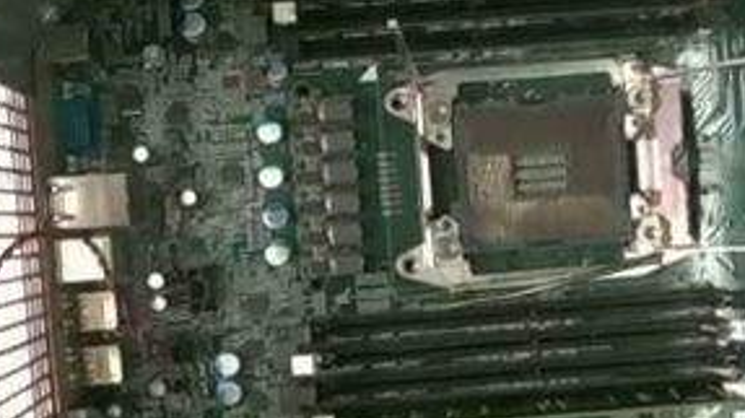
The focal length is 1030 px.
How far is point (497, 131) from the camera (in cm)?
35.0
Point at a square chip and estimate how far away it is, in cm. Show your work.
Position in the image: (538, 167)
Opposite edges: (458, 175), (627, 166)
Apparent size = √((627 − 458)² + (175 − 166)²) = 169 px
True size ≈ 5.8 cm
Depth = focal length × true size / apparent size = 1030 × 5.8 / 169 = 35.3 cm
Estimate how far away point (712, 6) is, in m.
0.346
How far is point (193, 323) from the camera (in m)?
0.351
